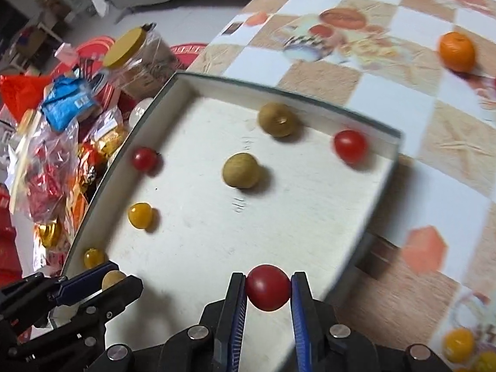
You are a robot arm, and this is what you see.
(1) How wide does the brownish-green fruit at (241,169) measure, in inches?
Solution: 1.0 in, roughly.
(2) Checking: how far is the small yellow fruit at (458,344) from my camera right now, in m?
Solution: Estimated at 0.114 m.
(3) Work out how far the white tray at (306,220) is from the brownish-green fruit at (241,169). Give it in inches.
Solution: My estimate is 2.2 in.
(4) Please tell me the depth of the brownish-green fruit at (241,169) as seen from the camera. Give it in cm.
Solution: The camera is 17.5 cm from the brownish-green fruit at (241,169).
